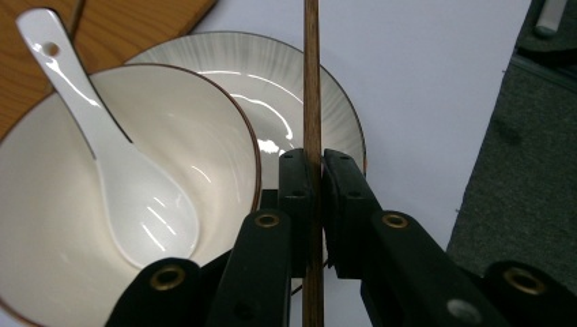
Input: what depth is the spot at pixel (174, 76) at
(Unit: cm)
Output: 14.1
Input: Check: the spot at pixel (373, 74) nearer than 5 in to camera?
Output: no
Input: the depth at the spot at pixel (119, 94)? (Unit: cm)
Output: 14.2
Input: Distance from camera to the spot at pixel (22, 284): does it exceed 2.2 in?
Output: yes
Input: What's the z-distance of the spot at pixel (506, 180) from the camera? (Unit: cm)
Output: 85.8
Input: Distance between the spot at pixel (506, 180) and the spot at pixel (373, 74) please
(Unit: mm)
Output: 862
